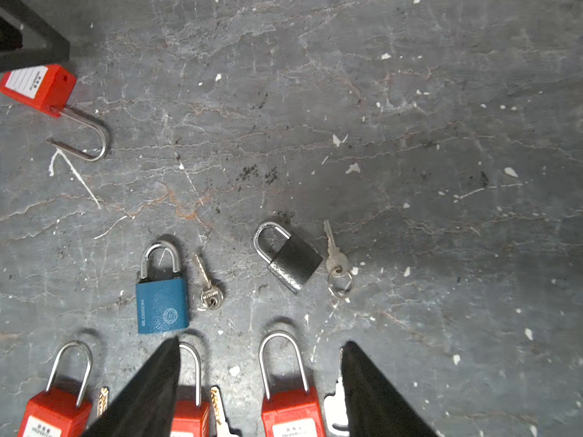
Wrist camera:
> Explaining to a person looking back at the camera: is the blue padlock @ (x=162, y=295) on their left or right relative to the black padlock @ (x=295, y=262)?
right
> Suppose the camera faces due south. Is the red padlock @ (x=290, y=410) on the west or east side of the blue padlock @ (x=162, y=295)?
west
> Suppose a haze effect is added that grows stronger toward the top of the picture; which of the key @ (x=214, y=393) or the blue padlock @ (x=162, y=295) looks hazier?
the blue padlock
